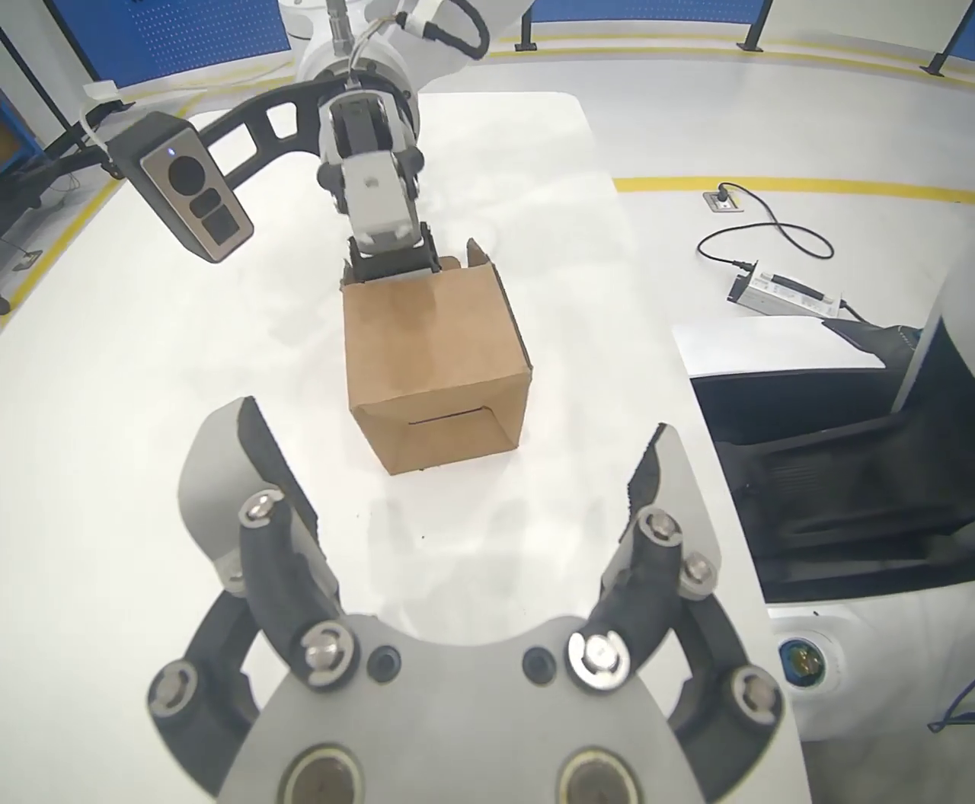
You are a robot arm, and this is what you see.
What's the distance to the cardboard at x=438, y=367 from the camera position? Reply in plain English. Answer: The estimated depth of the cardboard at x=438, y=367 from the camera is 6.5 in.
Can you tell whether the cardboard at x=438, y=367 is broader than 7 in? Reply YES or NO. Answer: NO.
